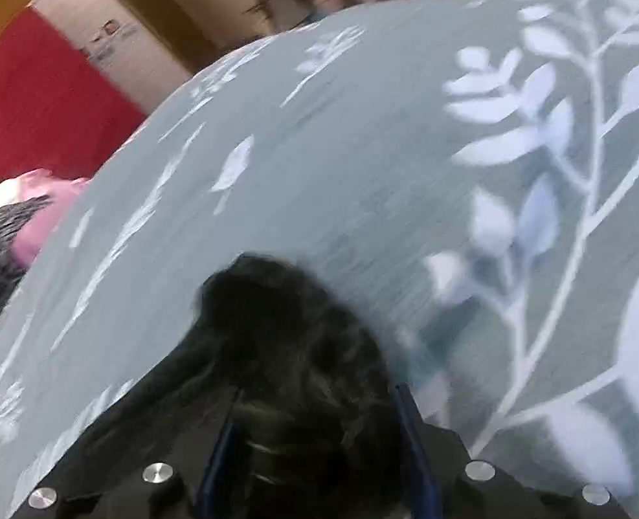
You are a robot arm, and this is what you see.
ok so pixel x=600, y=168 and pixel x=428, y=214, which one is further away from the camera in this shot Pixel x=428, y=214 is deeper.
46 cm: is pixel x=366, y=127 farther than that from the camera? nope
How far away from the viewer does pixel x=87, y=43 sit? 274.9 cm, roughly.
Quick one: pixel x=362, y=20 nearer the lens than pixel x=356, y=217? nope
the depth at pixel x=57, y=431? It's 23.9 cm away.
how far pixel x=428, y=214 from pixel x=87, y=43 roughly 387.9 cm
